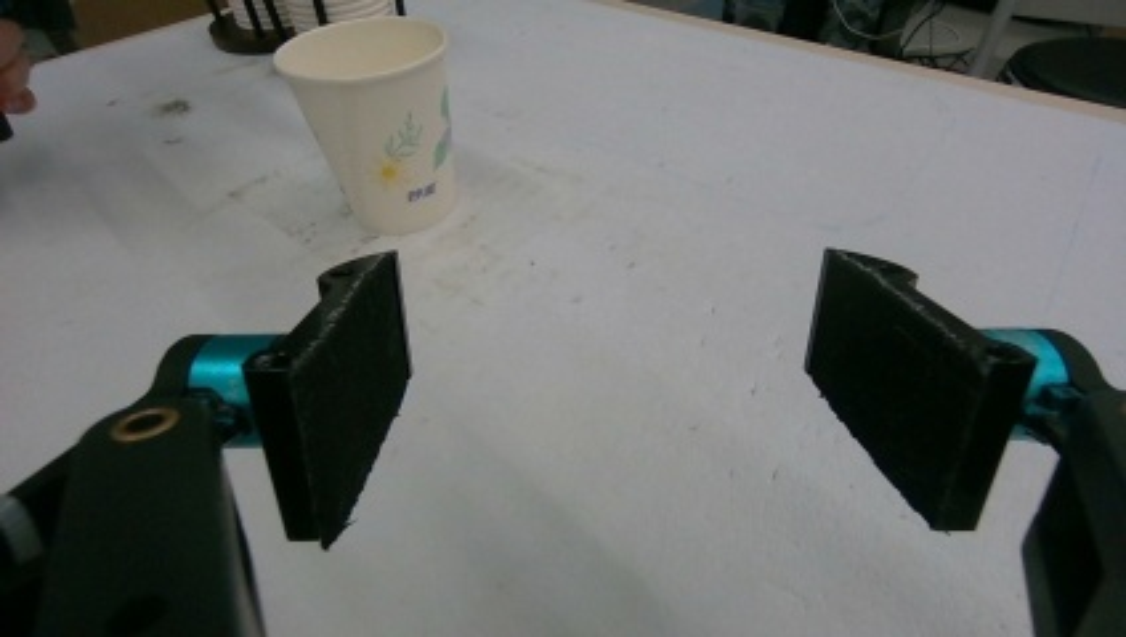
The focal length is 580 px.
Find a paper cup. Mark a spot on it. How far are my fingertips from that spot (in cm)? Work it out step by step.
Where the fingertips would meet: at (608, 351), depth ≈ 11.2 cm
Paper cup: at (399, 189), depth ≈ 26.3 cm
Forward = object depth - fingertip depth = 26.3 - 11.2 = 15.1 cm
Right of the fingertips ≈ -8.3 cm
Down from the fingertips ≈ -6.5 cm
Total distance = √(forward² + right² + down²) = √(15.1² + (-8.3)² + (-6.5)²) = 18.4 cm
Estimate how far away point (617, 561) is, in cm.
16.5
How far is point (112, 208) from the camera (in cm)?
31.0
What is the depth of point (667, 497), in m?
0.178
